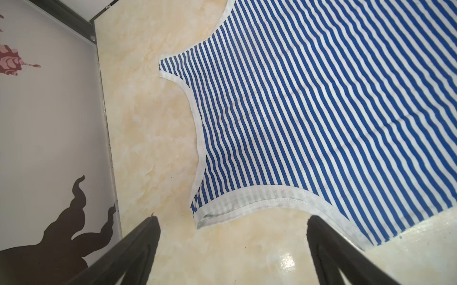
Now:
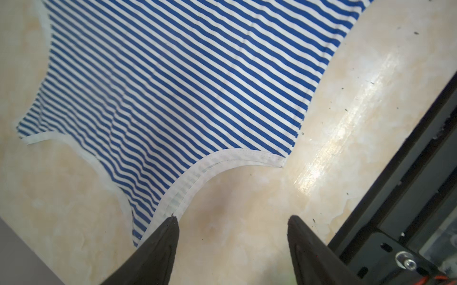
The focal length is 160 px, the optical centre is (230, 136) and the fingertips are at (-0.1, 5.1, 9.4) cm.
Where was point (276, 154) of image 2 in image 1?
[365, 236]
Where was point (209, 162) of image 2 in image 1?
[294, 194]
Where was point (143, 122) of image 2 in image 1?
[257, 123]
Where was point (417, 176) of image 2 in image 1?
out of view
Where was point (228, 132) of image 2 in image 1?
[327, 184]
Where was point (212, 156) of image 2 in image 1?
[299, 191]
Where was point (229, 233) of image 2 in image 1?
[272, 262]
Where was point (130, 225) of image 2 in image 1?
[196, 189]
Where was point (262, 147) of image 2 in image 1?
[353, 219]
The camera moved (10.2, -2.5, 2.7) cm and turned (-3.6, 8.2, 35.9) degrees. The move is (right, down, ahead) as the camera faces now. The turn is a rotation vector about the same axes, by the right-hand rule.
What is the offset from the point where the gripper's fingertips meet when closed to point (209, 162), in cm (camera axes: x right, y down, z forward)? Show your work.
Match in image 1: (294, 194)
Lens distortion: small
Without the rotation = (294, 194) rotated by (3.6, -8.2, -35.9) degrees = (286, 142)
Shift in x = 286 - 209 = 77 px
Pixels from centre = 286 - 230 = 56 px
Depth = (focal length * move right - pixels from centre * move ahead) / shift = (160 * 10.2 - 56 * 2.7) / 77 = (1632 - 151.2) / 77 = 1480.8 / 77 = 19.2 cm
Right of the camera ~ -2.5 cm
Down from the camera ~ 2.9 cm
Offset = (right, down, depth) - fingertips = (-2.5, 2.9, 19.2) - (-0.1, 5.1, 9.4) = (-2.4, -2.2, 9.8) cm
Would the fingertips close on that exact spot? no
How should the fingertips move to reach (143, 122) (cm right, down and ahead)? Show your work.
Match in image 1: (257, 123)
Lens distortion: small
Without the rotation = (257, 123) rotated by (3.6, -8.2, -35.9) degrees = (220, 107)
Shift in x = 220 - 143 = 77 px
Pixels from centre = 220 - 230 = -10 px
Depth = (focal length * move right - pixels from centre * move ahead) / shift = (160 * 10.2 - (-10) * 2.7) / 77 = (1632 - (-27)) / 77 = 1659 / 77 = 21.5 cm
Right of the camera ~ -11.7 cm
Down from the camera ~ -1.7 cm
Offset = (right, down, depth) - fingertips = (-11.7, -1.7, 21.5) - (-0.1, 5.1, 9.4) = (-11.6, -6.8, 12.1) cm
Would the fingertips close on that exact spot? no
